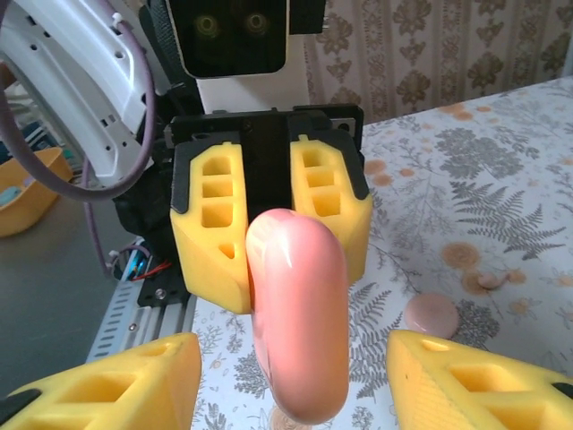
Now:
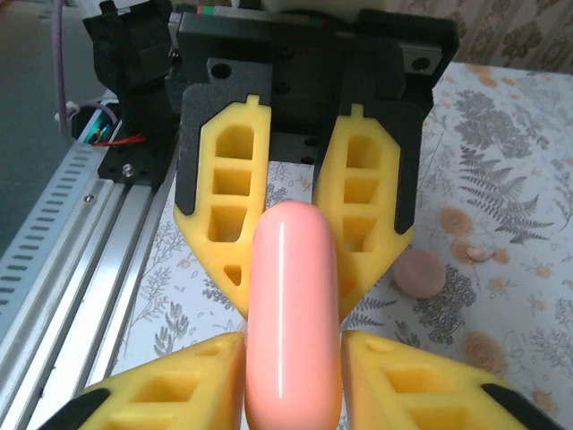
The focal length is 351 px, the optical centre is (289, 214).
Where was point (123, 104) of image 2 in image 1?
[148, 241]
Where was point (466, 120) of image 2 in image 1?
[450, 157]
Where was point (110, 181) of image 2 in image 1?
[148, 307]
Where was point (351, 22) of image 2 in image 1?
moved
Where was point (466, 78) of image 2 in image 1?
[441, 120]
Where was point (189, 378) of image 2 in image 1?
on the gripper
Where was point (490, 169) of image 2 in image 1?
[484, 195]
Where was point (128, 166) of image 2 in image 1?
[159, 290]
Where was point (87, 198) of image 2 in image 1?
[131, 327]
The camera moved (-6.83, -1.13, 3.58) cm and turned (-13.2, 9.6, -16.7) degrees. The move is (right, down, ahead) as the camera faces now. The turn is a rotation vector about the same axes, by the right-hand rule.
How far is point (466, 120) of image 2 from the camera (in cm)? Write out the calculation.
Match in image 1: (450, 157)
Lens distortion: small
Without the rotation = (450, 157) rotated by (13.2, -9.6, 16.7) degrees = (411, 118)
Shift in x = 411 - 466 = -55 px
Pixels from centre = 411 - 289 = 122 px
Depth = (focal length * move right - pixels from centre * move ahead) / shift = (351 * (-6.83) - 122 * 3.58) / (-55) = (-2397.33 - 436.76) / (-55) = -2834.09 / (-55) = 51.5 cm
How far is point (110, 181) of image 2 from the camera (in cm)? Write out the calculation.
Match in image 1: (148, 307)
Lens distortion: small
Without the rotation = (148, 307) rotated by (13.2, -9.6, 16.7) degrees = (68, 174)
Shift in x = 68 - 110 = -42 px
Pixels from centre = 68 - 289 = -221 px
Depth = (focal length * move right - pixels from centre * move ahead) / shift = (351 * (-6.83) - (-221) * 3.58) / (-42) = (-2397.33 - (-791.18)) / (-42) = -1606.15 / (-42) = 38.2 cm
